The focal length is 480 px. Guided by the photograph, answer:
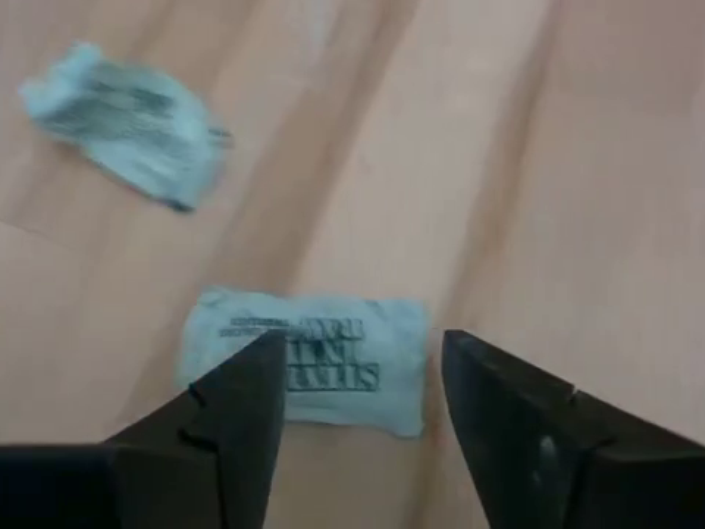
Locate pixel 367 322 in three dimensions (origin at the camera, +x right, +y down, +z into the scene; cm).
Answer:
(0.4, 1.4, 11.8)

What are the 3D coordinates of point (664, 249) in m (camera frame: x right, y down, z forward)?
(0.086, -0.004, 0.138)

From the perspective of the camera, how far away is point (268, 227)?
12.5cm

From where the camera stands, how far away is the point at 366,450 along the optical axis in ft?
0.362

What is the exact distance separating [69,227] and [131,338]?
35 millimetres

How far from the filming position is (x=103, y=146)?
0.123 meters

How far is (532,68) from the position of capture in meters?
0.155

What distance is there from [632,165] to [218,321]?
0.128 meters

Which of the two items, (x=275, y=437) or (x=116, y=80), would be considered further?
(x=116, y=80)

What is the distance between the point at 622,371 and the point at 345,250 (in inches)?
3.00

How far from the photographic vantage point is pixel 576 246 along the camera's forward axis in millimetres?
135

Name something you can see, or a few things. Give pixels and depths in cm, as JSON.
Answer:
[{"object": "flat pale green paper packet", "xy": [307, 360], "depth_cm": 11.1}]

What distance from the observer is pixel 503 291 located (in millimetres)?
128

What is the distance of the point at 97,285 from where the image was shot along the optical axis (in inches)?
4.50

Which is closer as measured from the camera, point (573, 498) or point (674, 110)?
point (573, 498)

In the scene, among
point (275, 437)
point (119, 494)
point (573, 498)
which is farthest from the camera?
point (275, 437)

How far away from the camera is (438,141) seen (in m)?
0.141
